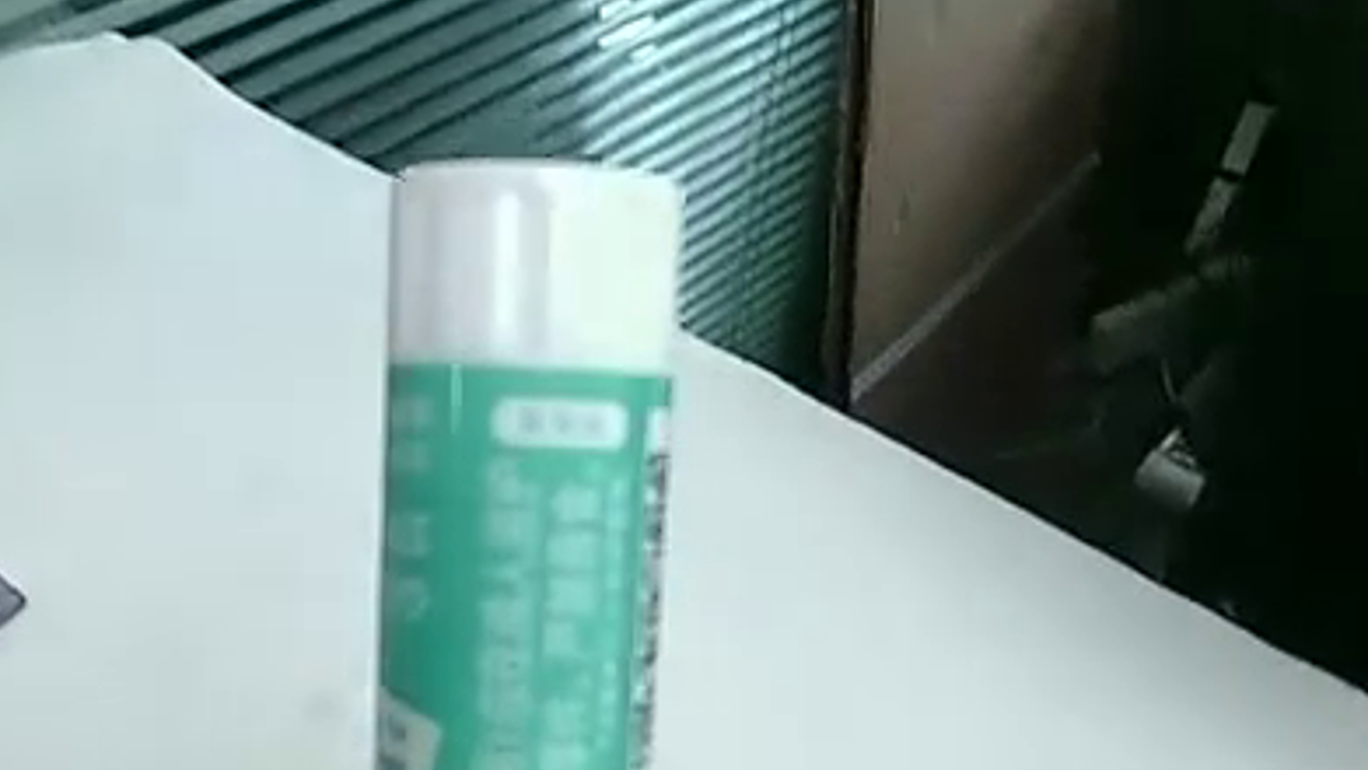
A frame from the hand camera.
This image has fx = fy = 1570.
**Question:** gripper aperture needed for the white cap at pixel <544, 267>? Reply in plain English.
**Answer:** The white cap at pixel <544, 267> has a width of 15 mm.

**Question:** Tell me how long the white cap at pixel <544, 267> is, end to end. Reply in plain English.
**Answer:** Judging from the image, the white cap at pixel <544, 267> is about 22 mm long.

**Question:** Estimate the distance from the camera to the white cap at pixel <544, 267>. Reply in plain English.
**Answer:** The camera's distance to the white cap at pixel <544, 267> comes out to 118 mm.

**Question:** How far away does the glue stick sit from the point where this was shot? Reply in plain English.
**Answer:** The depth at the glue stick is 119 mm.

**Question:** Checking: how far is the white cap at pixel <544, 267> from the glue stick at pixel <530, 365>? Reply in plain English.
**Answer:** The Euclidean distance from the white cap at pixel <544, 267> to the glue stick at pixel <530, 365> measures 7 mm.

